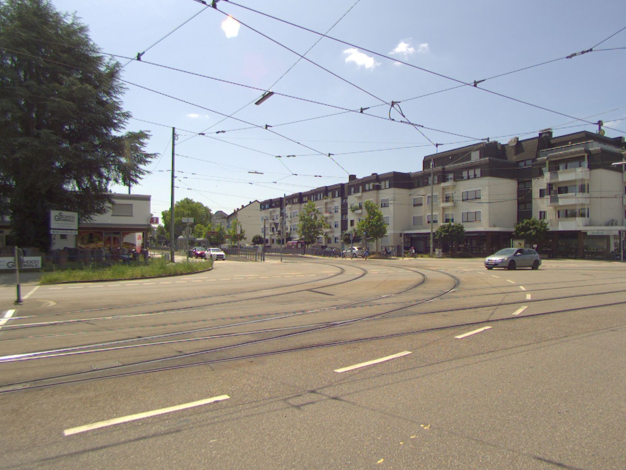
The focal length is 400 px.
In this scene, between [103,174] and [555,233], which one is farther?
[555,233]

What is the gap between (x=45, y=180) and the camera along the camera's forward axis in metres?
26.1

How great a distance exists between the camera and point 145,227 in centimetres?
4834

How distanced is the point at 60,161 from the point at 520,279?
32.2 meters

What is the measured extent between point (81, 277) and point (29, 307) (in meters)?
10.6

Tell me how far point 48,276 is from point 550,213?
5379 cm

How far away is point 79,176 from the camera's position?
27291 millimetres

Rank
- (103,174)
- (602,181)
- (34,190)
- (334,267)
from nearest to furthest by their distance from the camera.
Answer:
1. (334,267)
2. (34,190)
3. (103,174)
4. (602,181)

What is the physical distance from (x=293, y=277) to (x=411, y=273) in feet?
21.1

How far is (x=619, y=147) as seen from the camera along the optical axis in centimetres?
5168

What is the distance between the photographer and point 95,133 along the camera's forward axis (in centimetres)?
2766

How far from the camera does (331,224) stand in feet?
250

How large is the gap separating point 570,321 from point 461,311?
6.92 feet

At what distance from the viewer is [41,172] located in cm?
2608

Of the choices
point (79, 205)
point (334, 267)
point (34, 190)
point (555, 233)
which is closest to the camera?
point (334, 267)

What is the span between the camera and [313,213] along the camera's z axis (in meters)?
68.6

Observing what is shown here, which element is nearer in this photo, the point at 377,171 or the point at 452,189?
the point at 452,189

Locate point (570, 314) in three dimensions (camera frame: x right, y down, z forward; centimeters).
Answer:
(571, 169, 904)

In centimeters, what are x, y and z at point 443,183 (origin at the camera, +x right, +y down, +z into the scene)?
(1853, -707, 5750)

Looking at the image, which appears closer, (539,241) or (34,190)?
(34,190)

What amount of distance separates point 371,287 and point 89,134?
23670mm

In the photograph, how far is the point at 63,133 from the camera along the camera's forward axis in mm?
29132

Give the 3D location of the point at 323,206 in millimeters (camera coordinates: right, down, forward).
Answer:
(2044, -5263, 77891)
